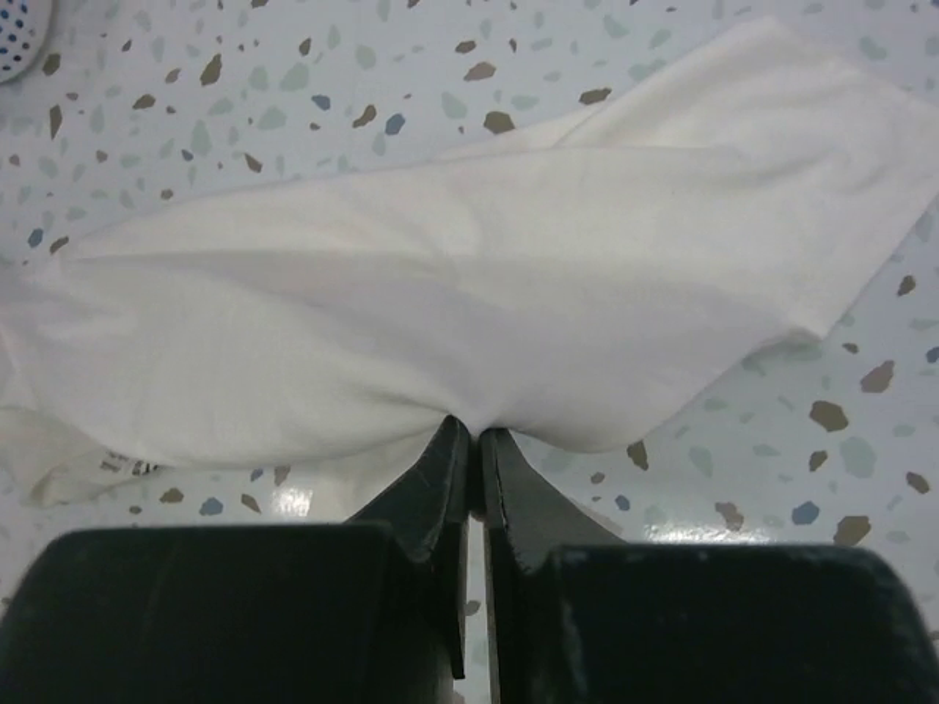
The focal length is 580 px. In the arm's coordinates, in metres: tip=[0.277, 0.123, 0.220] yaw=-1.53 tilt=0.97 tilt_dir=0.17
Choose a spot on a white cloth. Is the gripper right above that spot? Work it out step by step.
White cloth: pixel (552, 282)
Spot straight below the gripper: (547, 418)
Error right in the image ≈ 0.006 m
Error up in the image ≈ 0.079 m
Image right, in the arm's axes = (cos(yaw), sin(yaw)) = (cos(-1.53), sin(-1.53)) = (0.041, -0.999)
Image up, in the arm's axes = (-sin(yaw), cos(yaw)) = (0.999, 0.041)
Move = error right · image right + error up · image up = 0.006 · (0.041, -0.999) + 0.079 · (0.999, 0.041) = (0.079, -0.003) m
Goal = tip + move = (0.277, 0.123) + (0.079, -0.003) = (0.356, 0.120) m
Distance to move = √(0.079² + (-0.003)²) = 0.079 m
Lined up (within 0.02 m)? 0.079 ≥ 0.02, so no
